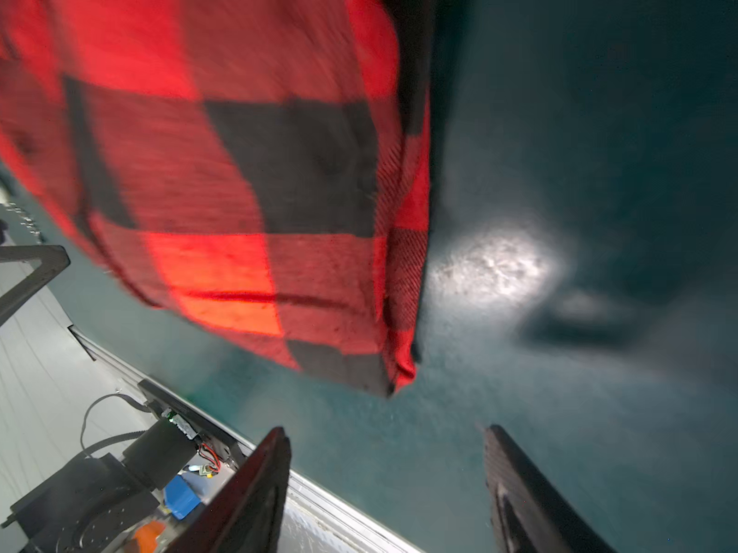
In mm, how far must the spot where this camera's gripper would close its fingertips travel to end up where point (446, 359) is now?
50

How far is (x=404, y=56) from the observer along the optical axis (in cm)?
7.0

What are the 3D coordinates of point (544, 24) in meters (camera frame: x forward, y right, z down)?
(0.065, 0.039, -0.052)

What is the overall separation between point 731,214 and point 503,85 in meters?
0.056

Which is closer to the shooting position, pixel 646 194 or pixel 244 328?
pixel 646 194

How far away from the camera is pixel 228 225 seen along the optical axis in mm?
110

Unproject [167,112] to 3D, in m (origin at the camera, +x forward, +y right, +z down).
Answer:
(0.090, -0.058, -0.044)

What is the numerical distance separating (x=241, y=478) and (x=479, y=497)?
149 mm

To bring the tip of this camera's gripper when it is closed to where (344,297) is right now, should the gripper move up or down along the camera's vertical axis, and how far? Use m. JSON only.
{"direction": "up", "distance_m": 0.041}

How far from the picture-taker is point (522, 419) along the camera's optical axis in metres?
0.125

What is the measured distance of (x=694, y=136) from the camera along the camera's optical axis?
0.202ft

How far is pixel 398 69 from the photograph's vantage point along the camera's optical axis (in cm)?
7.1

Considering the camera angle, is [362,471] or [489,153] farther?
[362,471]

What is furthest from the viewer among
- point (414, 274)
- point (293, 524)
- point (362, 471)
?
point (293, 524)

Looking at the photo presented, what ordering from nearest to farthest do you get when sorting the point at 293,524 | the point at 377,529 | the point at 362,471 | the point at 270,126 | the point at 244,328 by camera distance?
the point at 270,126 → the point at 244,328 → the point at 362,471 → the point at 377,529 → the point at 293,524

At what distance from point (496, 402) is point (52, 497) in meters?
0.412

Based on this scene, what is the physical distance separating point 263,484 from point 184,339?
0.858ft

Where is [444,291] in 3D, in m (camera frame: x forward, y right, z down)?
(0.114, 0.028, 0.005)

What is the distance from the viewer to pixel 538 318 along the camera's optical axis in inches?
3.95

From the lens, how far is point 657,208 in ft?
0.231

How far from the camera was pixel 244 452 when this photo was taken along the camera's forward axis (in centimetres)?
37.8

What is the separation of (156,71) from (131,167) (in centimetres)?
3.6

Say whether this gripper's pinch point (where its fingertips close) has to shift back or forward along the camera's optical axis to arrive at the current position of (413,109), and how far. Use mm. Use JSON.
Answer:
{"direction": "back", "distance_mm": 19}

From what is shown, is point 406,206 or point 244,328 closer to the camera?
point 406,206

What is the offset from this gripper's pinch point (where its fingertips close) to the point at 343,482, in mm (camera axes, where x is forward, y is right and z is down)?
(170, -23, 113)

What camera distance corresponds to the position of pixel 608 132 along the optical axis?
0.225 feet

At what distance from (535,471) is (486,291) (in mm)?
52
